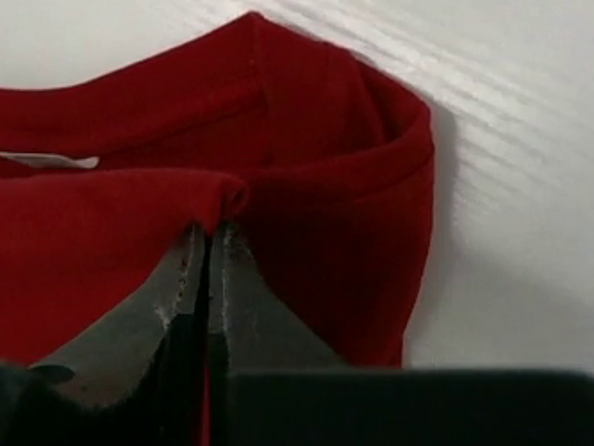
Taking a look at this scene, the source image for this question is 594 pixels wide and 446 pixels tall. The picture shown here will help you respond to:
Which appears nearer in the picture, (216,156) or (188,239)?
(188,239)

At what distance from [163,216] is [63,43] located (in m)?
0.107

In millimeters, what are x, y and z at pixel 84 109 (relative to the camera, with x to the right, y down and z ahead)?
(-67, -36, 216)

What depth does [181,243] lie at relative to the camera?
12.9 centimetres

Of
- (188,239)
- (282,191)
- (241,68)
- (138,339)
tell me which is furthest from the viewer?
(241,68)

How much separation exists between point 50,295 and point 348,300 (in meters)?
0.085

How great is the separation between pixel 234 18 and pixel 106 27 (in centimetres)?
5.0

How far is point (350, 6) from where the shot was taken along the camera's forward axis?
0.192 m

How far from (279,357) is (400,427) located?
48 mm

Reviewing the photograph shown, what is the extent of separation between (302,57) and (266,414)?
0.166 m

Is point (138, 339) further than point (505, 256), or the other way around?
point (505, 256)

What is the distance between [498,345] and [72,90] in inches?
5.74

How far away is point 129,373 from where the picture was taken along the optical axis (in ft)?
0.239

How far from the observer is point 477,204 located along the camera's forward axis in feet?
0.602

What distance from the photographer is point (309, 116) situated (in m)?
0.190

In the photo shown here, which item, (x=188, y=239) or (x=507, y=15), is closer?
(x=188, y=239)

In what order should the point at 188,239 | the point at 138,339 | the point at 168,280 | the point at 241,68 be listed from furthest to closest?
the point at 241,68 > the point at 188,239 > the point at 168,280 > the point at 138,339

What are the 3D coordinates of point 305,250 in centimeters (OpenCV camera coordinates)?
(0.2, 0.7, 17.7)

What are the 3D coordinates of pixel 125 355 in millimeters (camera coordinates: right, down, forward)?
(-19, 15, 80)

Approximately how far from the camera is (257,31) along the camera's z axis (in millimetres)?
196

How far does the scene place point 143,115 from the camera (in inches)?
8.17

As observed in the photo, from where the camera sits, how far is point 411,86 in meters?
0.188

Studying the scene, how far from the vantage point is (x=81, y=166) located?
8.84 inches
